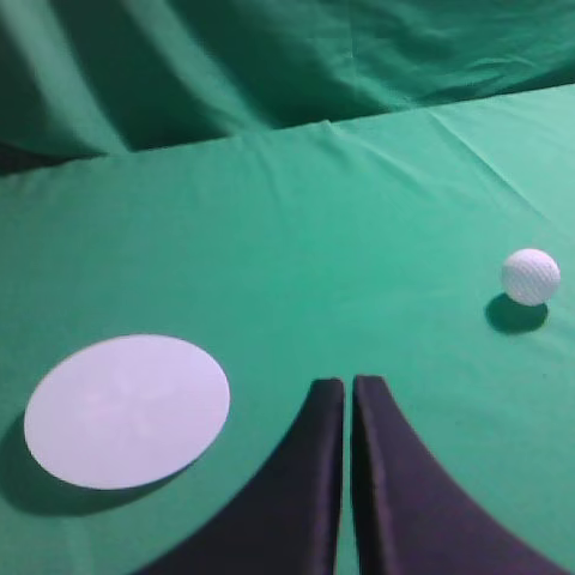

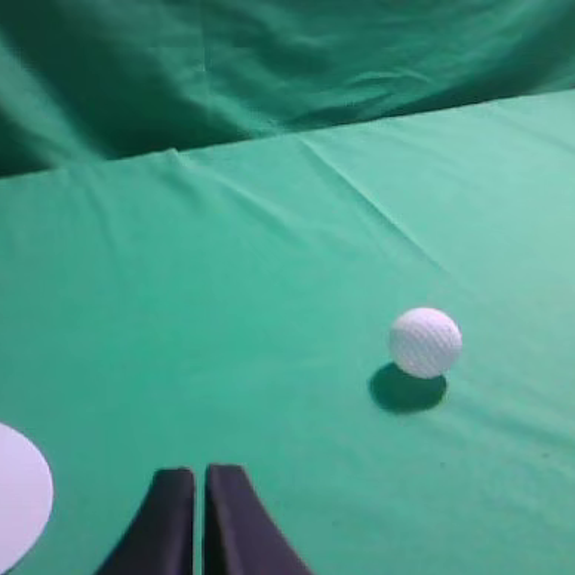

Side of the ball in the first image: right.
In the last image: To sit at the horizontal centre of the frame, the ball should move left.
